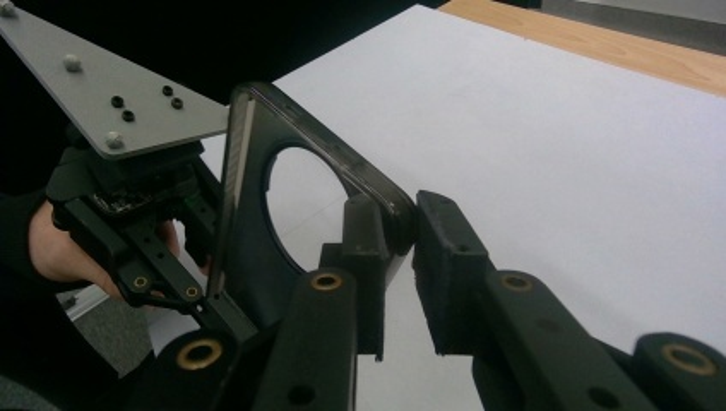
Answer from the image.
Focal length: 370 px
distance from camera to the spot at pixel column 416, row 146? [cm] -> 36.5
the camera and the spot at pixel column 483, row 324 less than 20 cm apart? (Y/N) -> Y
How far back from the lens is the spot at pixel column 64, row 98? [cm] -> 13.5
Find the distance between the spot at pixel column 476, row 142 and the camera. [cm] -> 35.1
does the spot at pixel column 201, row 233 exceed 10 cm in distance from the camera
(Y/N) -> Y
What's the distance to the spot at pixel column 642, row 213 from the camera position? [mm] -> 269
